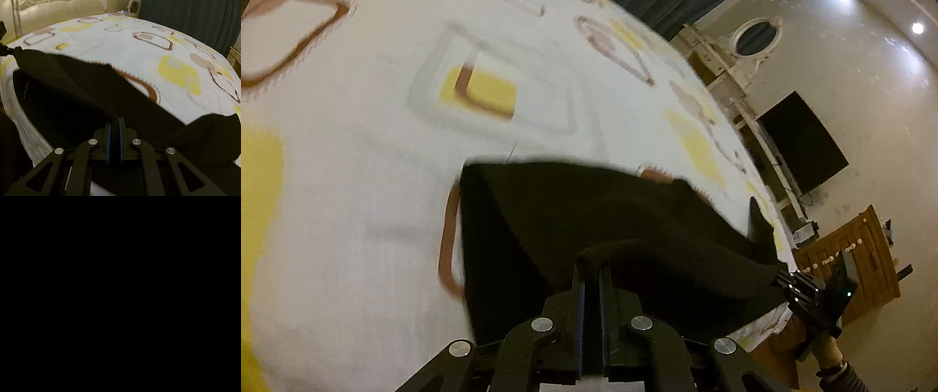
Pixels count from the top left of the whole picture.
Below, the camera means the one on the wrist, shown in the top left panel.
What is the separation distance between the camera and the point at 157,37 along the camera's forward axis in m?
0.644

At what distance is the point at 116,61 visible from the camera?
348mm

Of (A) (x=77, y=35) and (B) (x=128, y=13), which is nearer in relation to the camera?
(A) (x=77, y=35)

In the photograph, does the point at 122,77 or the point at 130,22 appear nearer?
the point at 122,77

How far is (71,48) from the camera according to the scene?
0.401 meters

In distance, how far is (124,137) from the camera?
0.296ft

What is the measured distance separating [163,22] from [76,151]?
302.1 centimetres

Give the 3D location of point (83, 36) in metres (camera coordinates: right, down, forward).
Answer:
(-0.204, -0.336, 0.511)

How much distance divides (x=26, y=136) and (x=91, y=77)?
0.223 meters

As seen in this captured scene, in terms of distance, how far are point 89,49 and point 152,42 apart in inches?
13.93

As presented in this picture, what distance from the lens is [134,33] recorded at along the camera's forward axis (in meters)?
0.624

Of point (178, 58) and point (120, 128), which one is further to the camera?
point (178, 58)

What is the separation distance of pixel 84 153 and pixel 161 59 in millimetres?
436

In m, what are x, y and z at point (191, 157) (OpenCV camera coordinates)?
(0.141, 0.117, 0.160)

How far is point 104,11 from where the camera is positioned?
1.249 metres

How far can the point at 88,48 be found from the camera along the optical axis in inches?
15.88

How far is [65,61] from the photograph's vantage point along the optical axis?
27.6 centimetres
